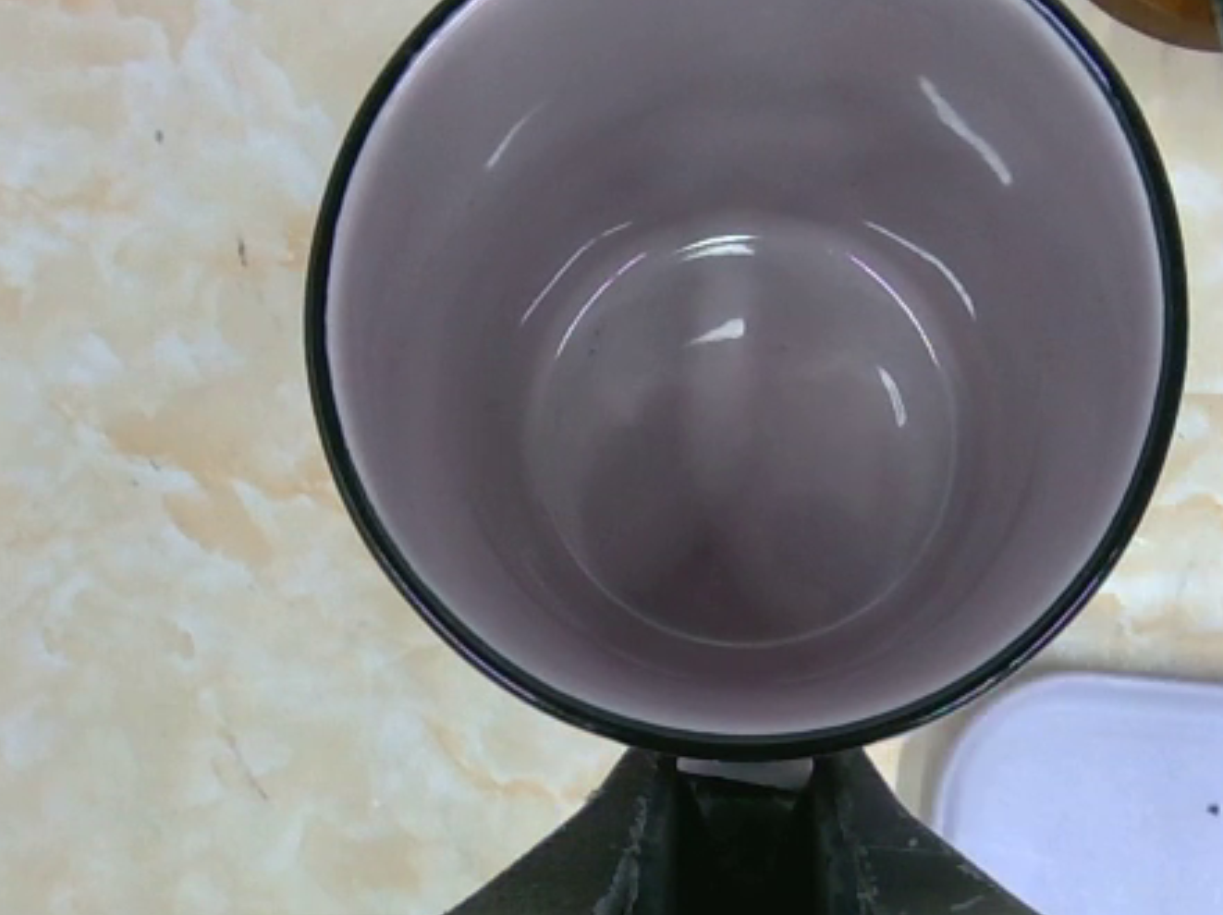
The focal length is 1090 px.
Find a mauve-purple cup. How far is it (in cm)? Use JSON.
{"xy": [744, 356], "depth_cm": 15.2}
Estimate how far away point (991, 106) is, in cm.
11.7
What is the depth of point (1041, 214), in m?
0.12
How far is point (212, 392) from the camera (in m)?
0.26
